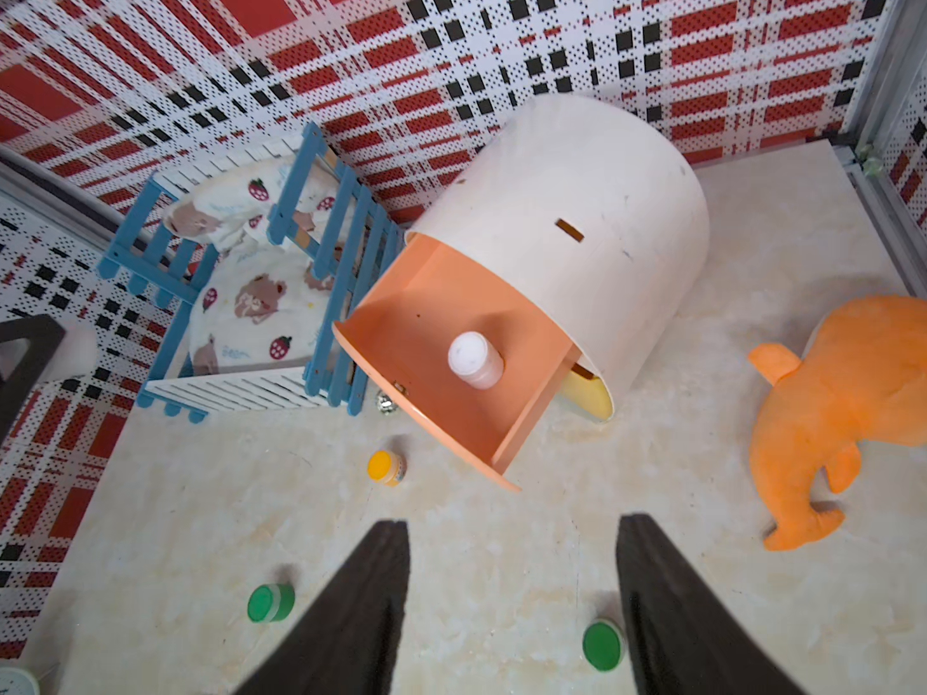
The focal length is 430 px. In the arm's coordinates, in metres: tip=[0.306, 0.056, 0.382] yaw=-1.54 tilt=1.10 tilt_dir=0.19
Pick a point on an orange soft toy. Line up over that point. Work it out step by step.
Orange soft toy: pixel (886, 378)
Where the gripper would land: (634, 610)
Error right in the image ~ 0.219 m
Error up in the image ~ 0.136 m
Image right, in the arm's axes = (cos(yaw), sin(yaw)) = (cos(-1.54), sin(-1.54)) = (0.031, -1.000)
Image up, in the arm's axes = (-sin(yaw), cos(yaw)) = (1.000, 0.031)
Move = error right * image right + error up * image up = 0.219 * (0.031, -1.000) + 0.136 * (1.000, 0.031) = (0.143, -0.215) m
Goal = tip + move = (0.306, 0.056) + (0.143, -0.215) = (0.449, -0.159) m
Length of the move = sqrt(0.143**2 + (-0.215)**2) = 0.258 m
Lined up to begin with (within 0.02 m)? 0.258 >= 0.02, so no
